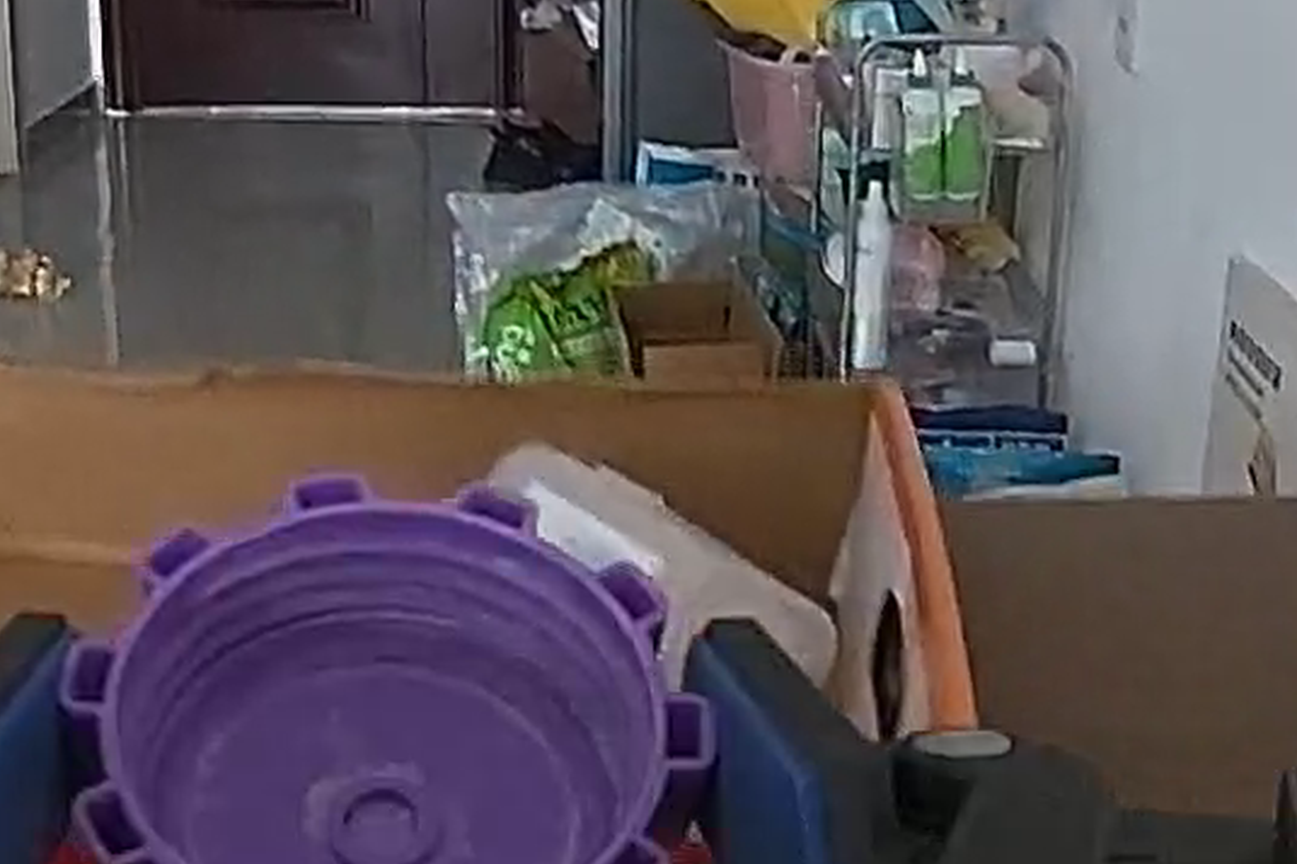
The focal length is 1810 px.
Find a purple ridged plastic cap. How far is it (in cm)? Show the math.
Position in the image: (383, 763)
Opposite edges: (89, 734), (685, 808)
Span in the image = √((685 − 89)² + (808 − 734)²) = 601 px
Physical span ≈ 4.3 cm
Distance = focal length × physical span ÷ span in the image = 1810 × 4.3 ÷ 601 = 13.0 cm
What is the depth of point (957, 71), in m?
1.84
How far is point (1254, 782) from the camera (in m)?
0.40
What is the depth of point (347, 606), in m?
0.14
